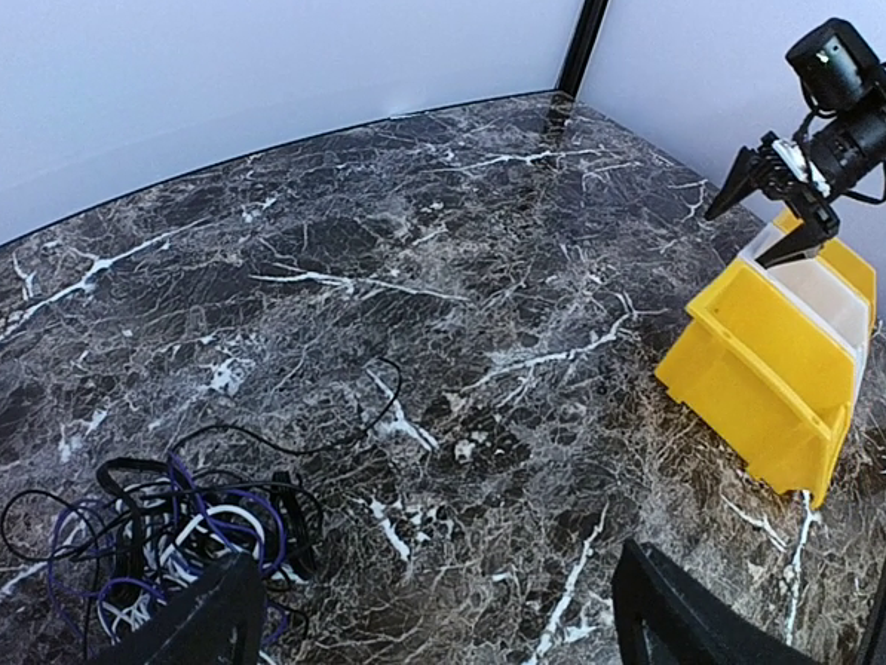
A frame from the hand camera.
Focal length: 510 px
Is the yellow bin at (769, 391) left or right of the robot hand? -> right
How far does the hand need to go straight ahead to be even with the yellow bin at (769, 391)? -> about 18.6cm
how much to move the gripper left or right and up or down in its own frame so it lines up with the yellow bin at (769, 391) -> 23.2cm to the right, then 8.3cm down
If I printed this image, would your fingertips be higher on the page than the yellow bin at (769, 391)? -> no
